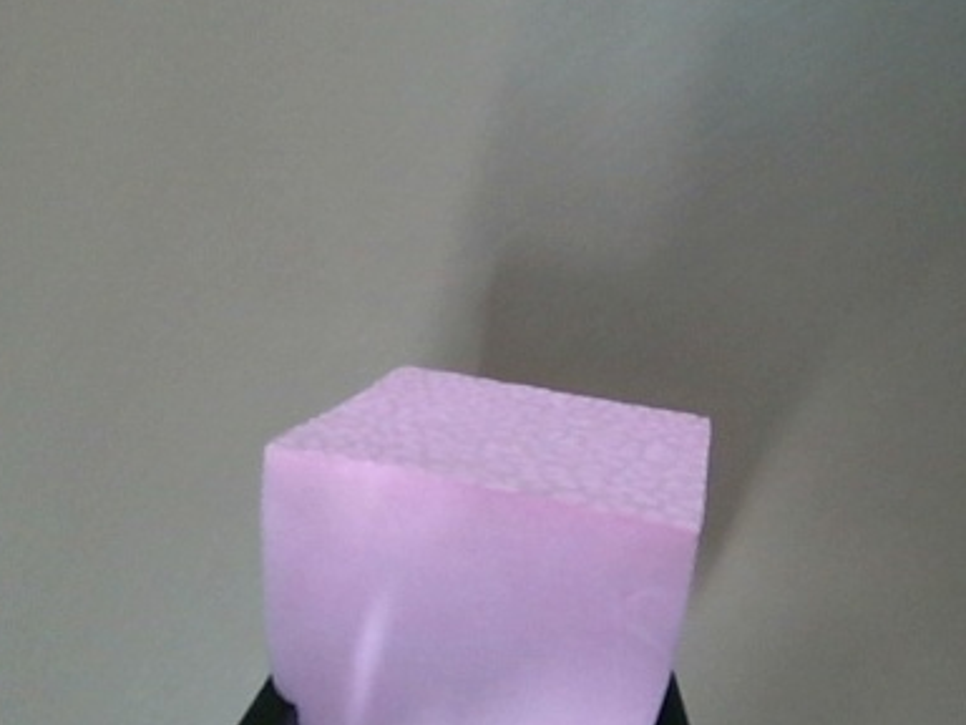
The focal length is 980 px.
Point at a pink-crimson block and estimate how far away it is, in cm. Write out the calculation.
Location: (484, 542)
Edges: (268, 612), (665, 681)
Apparent span = √((665 − 268)² + (681 − 612)²) = 403 px
True span ≈ 5.5 cm
Distance = focal length × true span / apparent span = 980 × 5.5 / 403 = 13.4 cm
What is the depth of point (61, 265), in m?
0.23
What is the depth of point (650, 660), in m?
0.13
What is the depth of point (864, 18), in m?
0.21
